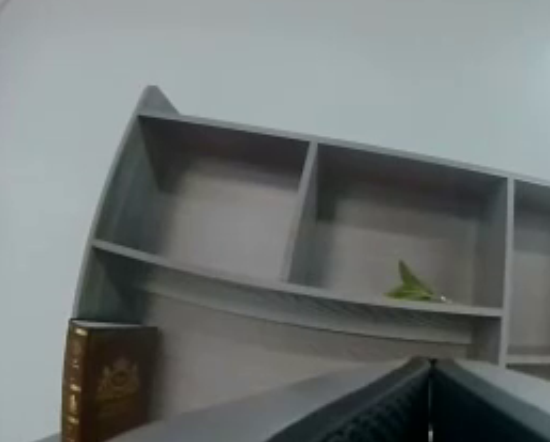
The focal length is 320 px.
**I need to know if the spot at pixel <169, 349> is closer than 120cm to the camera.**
Yep

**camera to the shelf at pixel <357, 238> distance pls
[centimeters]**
55.8cm

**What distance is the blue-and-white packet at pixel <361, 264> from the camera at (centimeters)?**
I don't see the blue-and-white packet anywhere in the frame.

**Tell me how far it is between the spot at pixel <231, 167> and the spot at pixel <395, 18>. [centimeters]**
52.0cm

